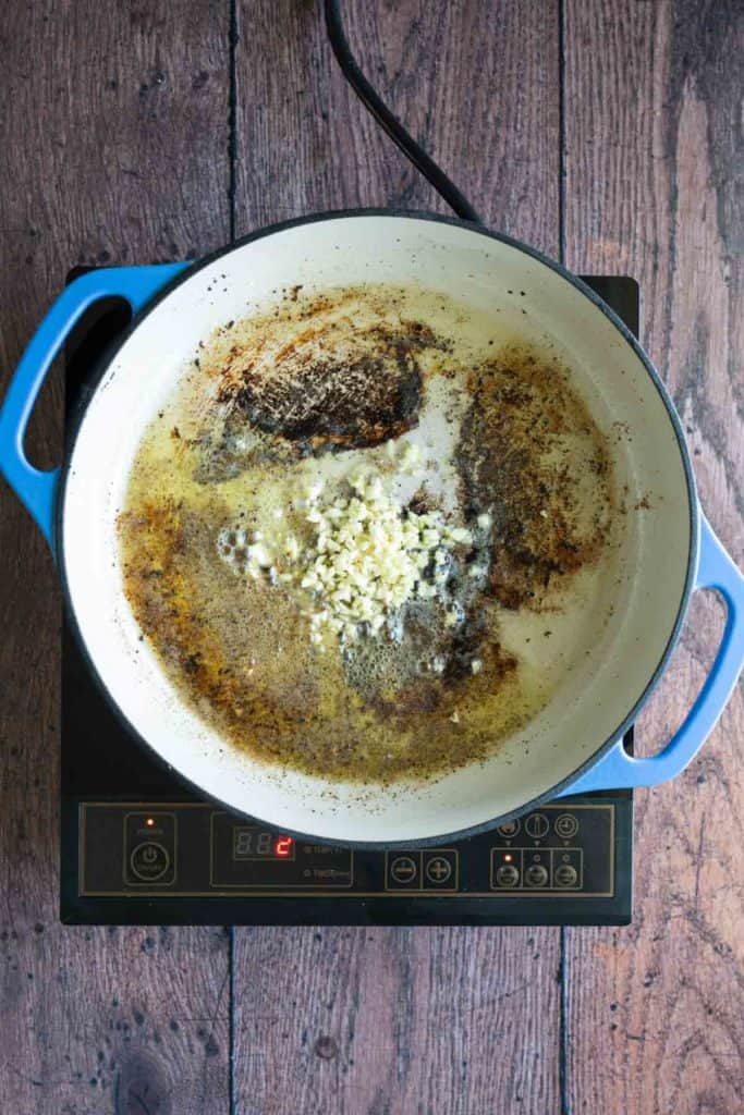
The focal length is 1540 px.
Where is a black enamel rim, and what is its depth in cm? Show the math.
Position in the image: (625, 338)
Endpoints: (118, 342), (653, 690)
Span in pixels = √((653 - 118)² + (690 - 342)²) = 638 px
Real span ≈ 29.9 cm
Depth = focal length · real span / span in pixels = 1540 · 29.9 / 638 = 72.2 cm
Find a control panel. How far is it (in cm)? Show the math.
Position in the image: (332, 869)
Endpoints: (83, 855), (613, 860)
Span in pixels = √((613 - 83)² + (860 - 855)²) = 530 px
Real span ≈ 26.5 cm
Depth = focal length · real span / span in pixels = 1540 · 26.5 / 530 = 77.0 cm
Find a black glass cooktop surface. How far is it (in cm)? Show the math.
Position in the image: (279, 870)
Endpoints: (64, 749), (626, 910)
Span in pixels = √((626 - 64)² + (910 - 749)²) = 585 px
Real span ≈ 29.2 cm
Depth = focal length · real span / span in pixels = 1540 · 29.2 / 585 = 76.9 cm
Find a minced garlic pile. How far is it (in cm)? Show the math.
Position in the image: (356, 560)
Endpoints: (227, 560), (480, 568)
Span in pixels = √((480 - 227)² + (568 - 560)²) = 253 px
Real span ≈ 12.8 cm
Depth = focal length · real span / span in pixels = 1540 · 12.8 / 253 = 77.9 cm
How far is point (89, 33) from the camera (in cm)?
80.3
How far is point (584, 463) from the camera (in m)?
0.790
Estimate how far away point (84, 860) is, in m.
0.767
